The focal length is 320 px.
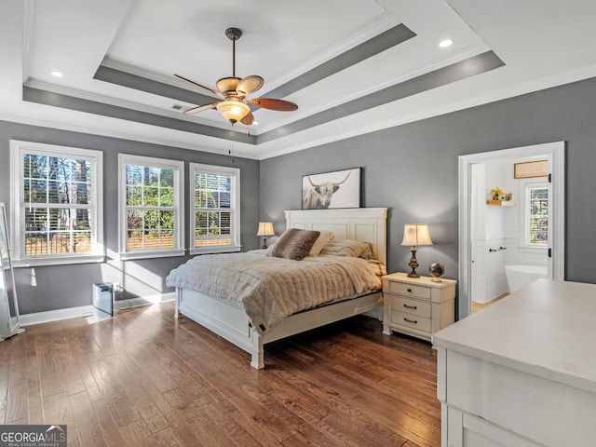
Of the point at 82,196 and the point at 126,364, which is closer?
the point at 126,364

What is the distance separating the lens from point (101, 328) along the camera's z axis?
3.89 metres

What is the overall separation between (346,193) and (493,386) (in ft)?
13.3

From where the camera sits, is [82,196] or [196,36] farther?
[82,196]

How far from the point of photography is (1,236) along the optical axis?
368cm

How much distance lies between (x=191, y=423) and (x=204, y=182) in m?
4.19

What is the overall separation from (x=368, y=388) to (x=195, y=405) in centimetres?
129

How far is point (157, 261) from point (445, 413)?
495 cm

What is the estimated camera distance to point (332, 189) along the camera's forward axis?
4926 mm

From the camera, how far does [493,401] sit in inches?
30.5

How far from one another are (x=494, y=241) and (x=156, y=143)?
5.70m

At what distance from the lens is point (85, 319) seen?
13.9 feet

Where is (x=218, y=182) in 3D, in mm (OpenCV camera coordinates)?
(-1441, -750, 5848)

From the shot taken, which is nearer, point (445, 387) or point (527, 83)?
point (445, 387)

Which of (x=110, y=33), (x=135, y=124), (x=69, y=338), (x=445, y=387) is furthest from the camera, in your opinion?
(x=135, y=124)

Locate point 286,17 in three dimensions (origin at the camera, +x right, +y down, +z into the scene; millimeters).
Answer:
(-97, -1725, 2701)

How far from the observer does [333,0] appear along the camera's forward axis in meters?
2.49

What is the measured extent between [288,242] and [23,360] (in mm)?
2892

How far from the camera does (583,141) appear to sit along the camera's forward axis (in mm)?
2797

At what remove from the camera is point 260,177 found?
251 inches

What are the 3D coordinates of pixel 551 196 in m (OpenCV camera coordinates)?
(2.31, -0.24, 2.95)

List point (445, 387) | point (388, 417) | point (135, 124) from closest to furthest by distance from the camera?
1. point (445, 387)
2. point (388, 417)
3. point (135, 124)

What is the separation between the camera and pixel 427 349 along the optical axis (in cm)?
327
